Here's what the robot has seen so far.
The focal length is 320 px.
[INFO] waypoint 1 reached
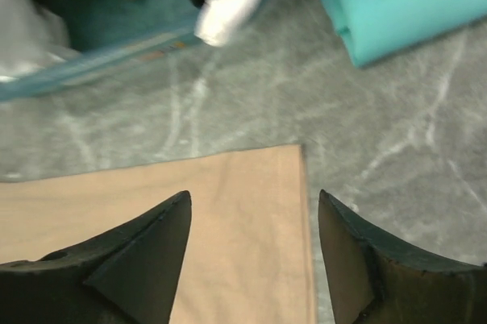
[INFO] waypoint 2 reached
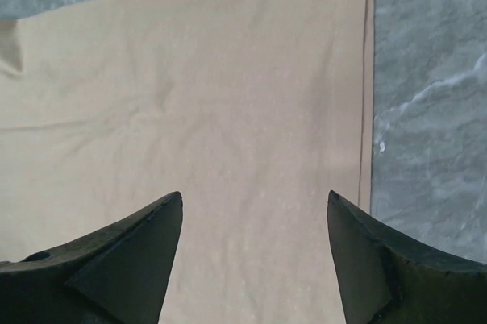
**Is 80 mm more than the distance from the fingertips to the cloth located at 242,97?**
No.

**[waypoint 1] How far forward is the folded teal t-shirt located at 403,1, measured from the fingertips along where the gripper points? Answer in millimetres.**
~173 mm.

